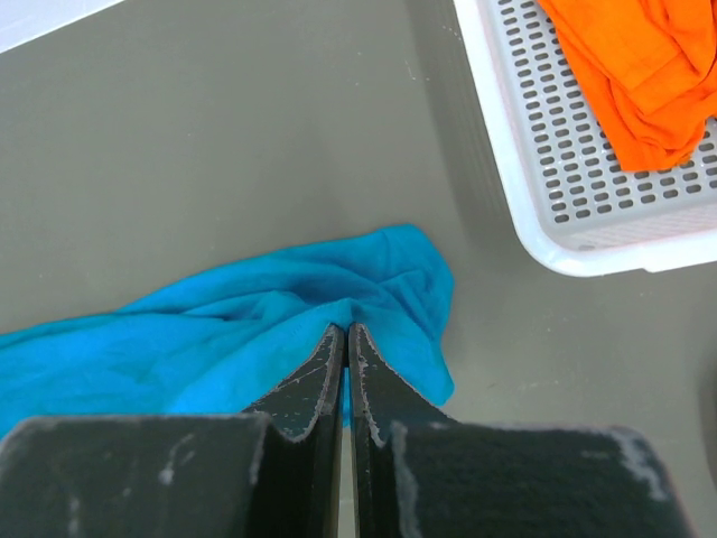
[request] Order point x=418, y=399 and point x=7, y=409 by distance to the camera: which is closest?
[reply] point x=418, y=399
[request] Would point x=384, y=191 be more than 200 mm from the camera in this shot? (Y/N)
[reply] Y
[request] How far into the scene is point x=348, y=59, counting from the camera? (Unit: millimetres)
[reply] 392 mm
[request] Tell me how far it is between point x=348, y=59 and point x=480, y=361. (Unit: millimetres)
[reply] 285 mm
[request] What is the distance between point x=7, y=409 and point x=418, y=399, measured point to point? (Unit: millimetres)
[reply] 484 mm
